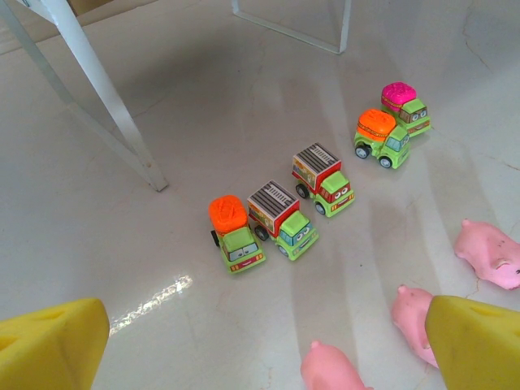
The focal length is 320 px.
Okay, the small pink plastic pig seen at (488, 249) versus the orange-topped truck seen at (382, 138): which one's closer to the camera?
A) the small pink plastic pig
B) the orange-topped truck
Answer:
A)
